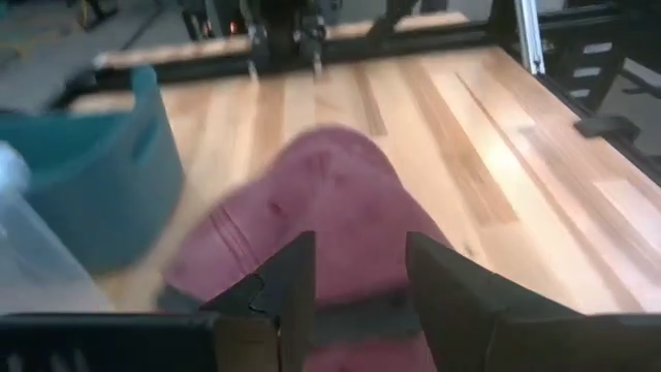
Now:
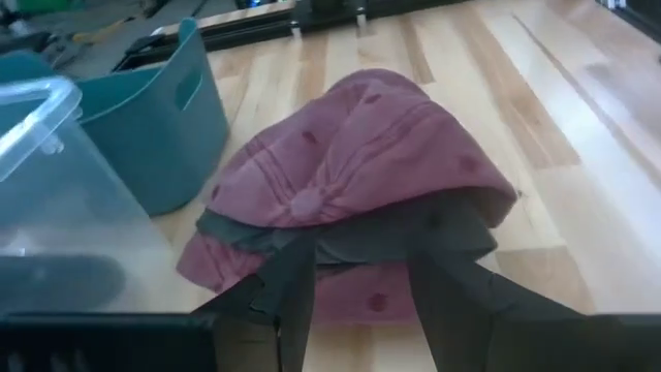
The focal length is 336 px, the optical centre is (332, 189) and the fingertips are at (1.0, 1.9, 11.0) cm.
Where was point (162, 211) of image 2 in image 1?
[104, 269]
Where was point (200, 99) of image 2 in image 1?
[157, 152]
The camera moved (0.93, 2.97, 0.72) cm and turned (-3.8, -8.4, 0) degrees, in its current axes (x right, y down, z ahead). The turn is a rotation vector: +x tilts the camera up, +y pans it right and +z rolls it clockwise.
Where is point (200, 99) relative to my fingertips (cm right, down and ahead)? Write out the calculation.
Match in image 1: (157, 152)
Lens distortion: small
Without the rotation = (157, 152) rotated by (3.8, 8.4, 0) degrees = (214, 132)
Parallax in y = 132 - 99 = 33 px
Pixels from centre = 132 - 189 = -57 px
Depth = (focal length * move down - pixels from centre * move ahead) / parallax = (336 * 2.97 - (-57) * 0.72) / 33 = (997.92 - (-41.04)) / 33 = 1038.96 / 33 = 31.5 cm
Right of the camera = (x - centre x) * depth / focal length = (200 - 332) * 31.5 / 336 = -12.4 cm
Down from the camera = (y - centre y) * depth / focal length = (99 - 189) * 31.5 / 336 = -8.4 cm
Offset = (right, down, depth) - fingertips = (-12.4, -8.4, 31.5) - (1.0, 1.9, 11.0) = (-13.4, -10.3, 20.5) cm
Is that point where the fingertips would close? no
